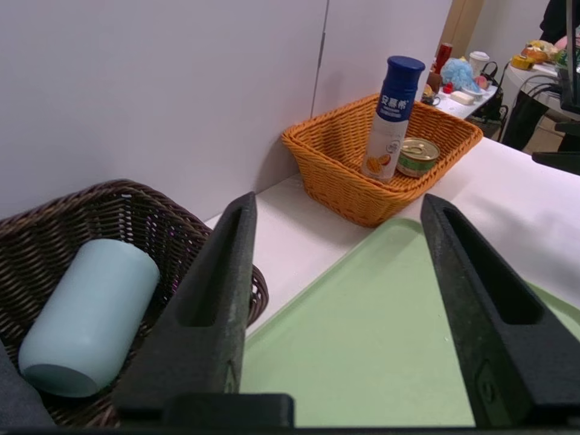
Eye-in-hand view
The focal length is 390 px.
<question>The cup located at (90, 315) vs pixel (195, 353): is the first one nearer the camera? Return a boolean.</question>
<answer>false</answer>
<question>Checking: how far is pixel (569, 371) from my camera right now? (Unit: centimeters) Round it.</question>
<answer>Somewhere near 6 cm.</answer>
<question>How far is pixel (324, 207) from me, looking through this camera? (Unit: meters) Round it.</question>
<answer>Close to 0.54 m.</answer>
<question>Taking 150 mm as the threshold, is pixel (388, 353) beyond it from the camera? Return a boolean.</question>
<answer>true</answer>
